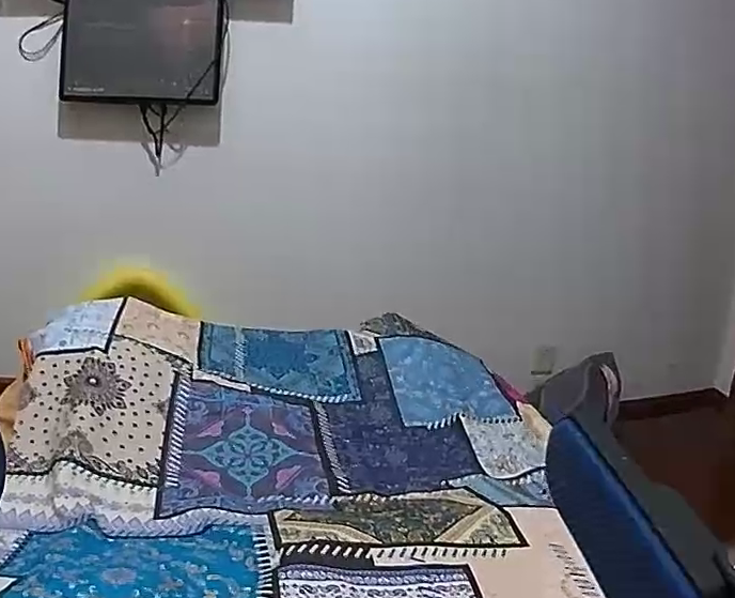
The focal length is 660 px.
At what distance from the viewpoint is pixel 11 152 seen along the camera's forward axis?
147.0cm

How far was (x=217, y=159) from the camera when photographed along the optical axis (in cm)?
162.0

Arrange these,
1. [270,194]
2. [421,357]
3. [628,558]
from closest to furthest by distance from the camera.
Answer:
[628,558] < [421,357] < [270,194]

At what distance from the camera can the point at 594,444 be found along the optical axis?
0.348 feet

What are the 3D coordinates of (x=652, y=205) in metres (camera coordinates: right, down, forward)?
(0.945, -0.282, 2.008)

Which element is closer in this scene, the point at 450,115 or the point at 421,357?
the point at 421,357

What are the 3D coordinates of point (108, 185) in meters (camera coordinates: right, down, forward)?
(-0.658, -0.284, 1.564)

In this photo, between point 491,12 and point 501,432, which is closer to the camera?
point 501,432

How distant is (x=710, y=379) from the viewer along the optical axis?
7.598 ft

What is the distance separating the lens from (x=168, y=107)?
5.073ft

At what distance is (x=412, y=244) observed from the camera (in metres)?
1.823

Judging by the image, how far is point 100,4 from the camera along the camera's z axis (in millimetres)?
1366

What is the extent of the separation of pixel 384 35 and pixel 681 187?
1138mm

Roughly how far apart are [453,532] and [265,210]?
4.014 feet

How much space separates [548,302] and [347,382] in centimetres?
113.2

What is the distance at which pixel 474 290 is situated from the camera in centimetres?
191.6

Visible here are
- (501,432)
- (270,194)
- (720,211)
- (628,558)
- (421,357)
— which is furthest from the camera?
(720,211)

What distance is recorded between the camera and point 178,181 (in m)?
1.609

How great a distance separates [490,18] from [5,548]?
1.701 metres

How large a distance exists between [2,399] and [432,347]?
27.09 inches

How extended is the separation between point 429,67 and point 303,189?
0.478m

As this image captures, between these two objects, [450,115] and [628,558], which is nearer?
[628,558]

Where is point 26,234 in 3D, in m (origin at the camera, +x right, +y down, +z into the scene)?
(-0.883, -0.155, 1.539)
